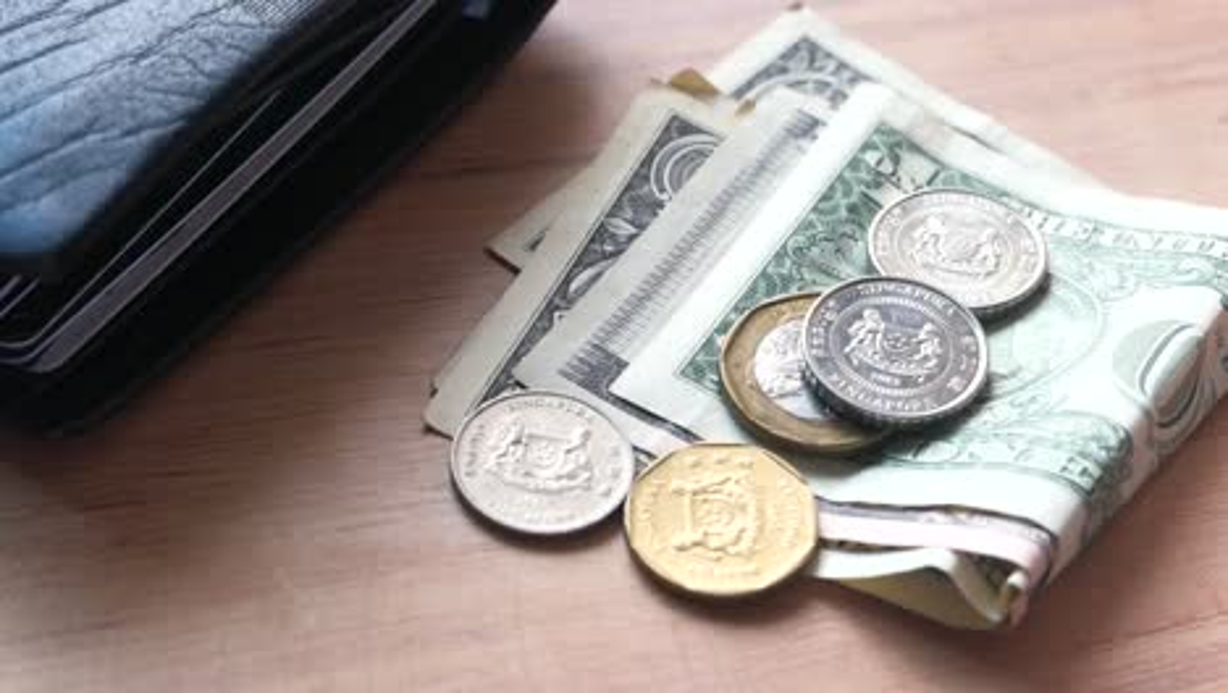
Roughly how far is the us dollar bill located at column 654, row 266 from the silver coin located at column 893, row 353 in the actual scene? A rough figure will do.
Answer:
Best guess: 0.04 m.
Can you tell how far the gold coin located at column 722, row 521 is from the camera? A rough figure will do.
Answer:
0.30 m, roughly.
Range to pixel column 43, row 116? A rough figure will do.
Answer:
It's 0.28 m away.
Any idea how far pixel column 43, row 116 is from the gold coin located at column 722, row 521? A rough figure will do.
Answer:
My estimate is 0.09 m.
Please tell me the depth of the us dollar bill located at column 654, row 266 as seen from the camera. A rough figure will do.
Answer:
Close to 0.33 m.
